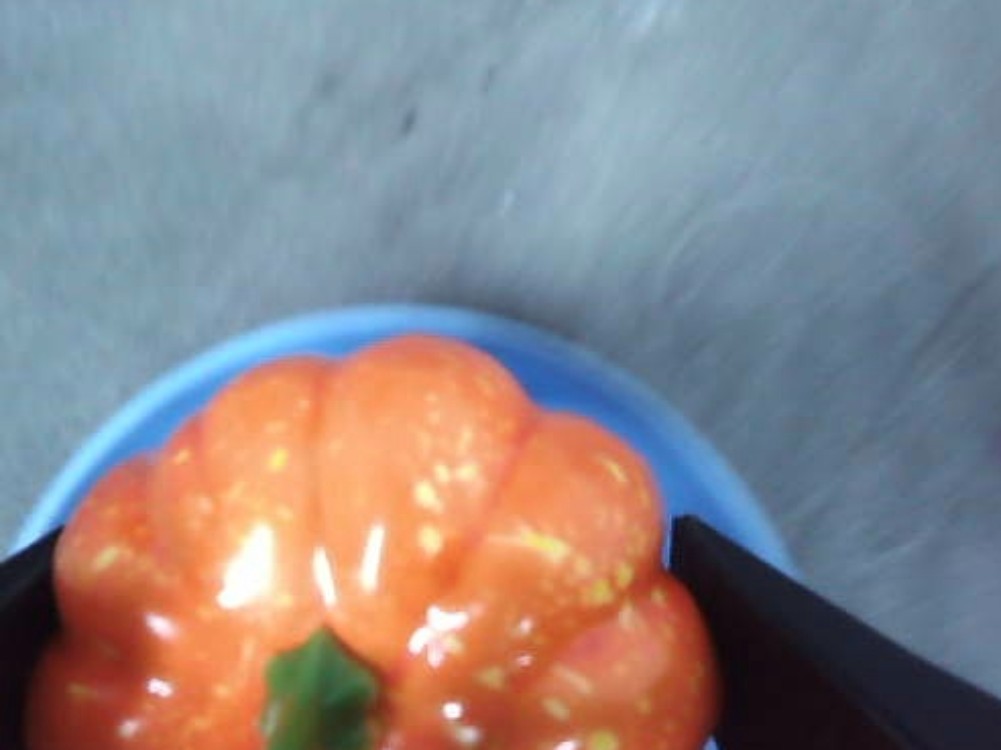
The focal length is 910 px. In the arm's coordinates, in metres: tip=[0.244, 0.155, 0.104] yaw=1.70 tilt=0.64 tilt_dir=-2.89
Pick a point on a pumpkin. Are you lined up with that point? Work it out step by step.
Pumpkin: pixel (379, 541)
Going straight down, the gripper lands at: (381, 552)
Error right in the image ≈ 0.003 m
Error up in the image ≈ 0.000 m
Image right, in the arm's axes = (cos(yaw), sin(yaw)) = (cos(1.70), sin(1.70)) = (-0.129, 0.992)
Image up, in the arm's axes = (-sin(yaw), cos(yaw)) = (-0.992, -0.129)
Move = error right * image right + error up * image up = 0.003 * (-0.129, 0.992) + 0.000 * (-0.992, -0.129) = (0.000, 0.003) m
New position = tip + move = (0.244, 0.155) + (0.000, 0.003) = (0.244, 0.158) m
Distance to move = sqrt(0.000^2 + 0.003^2) = 0.003 m
Lined up (within 0.02 m)? 0.003 < 0.02, so yes
